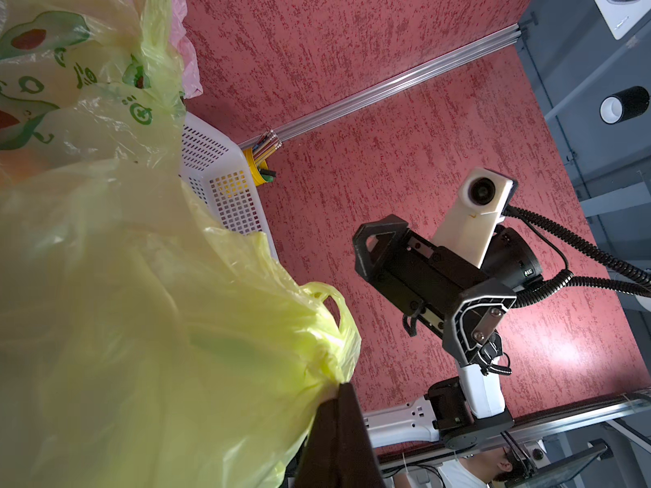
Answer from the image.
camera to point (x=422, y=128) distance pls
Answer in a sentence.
The distance from the camera to point (x=422, y=128) is 85.7 centimeters.

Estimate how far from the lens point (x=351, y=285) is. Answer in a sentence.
The image puts point (x=351, y=285) at a depth of 87.1 centimeters.

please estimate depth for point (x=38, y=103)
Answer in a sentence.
Measured from the camera, point (x=38, y=103) is 23.8 centimeters away.

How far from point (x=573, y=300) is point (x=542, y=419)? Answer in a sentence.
From point (x=542, y=419) to point (x=573, y=300) it is 31.9 centimeters.

